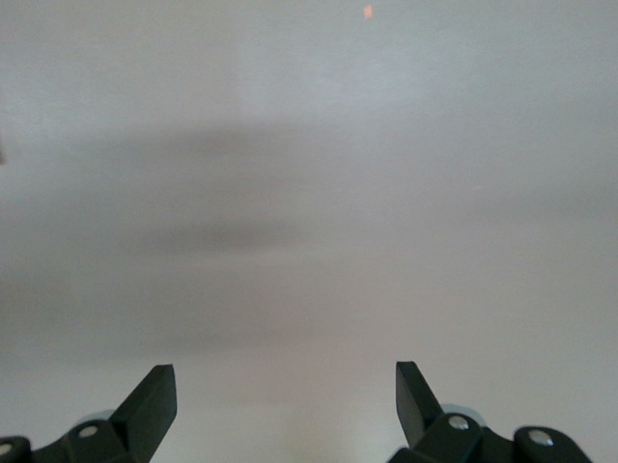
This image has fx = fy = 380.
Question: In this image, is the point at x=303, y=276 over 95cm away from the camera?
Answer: no

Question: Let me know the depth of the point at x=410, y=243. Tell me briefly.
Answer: That's 45.5cm.

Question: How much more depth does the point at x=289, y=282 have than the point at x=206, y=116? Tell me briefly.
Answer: Just about 6.4cm.

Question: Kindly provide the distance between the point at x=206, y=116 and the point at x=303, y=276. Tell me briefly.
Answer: Estimated: 21.7cm.

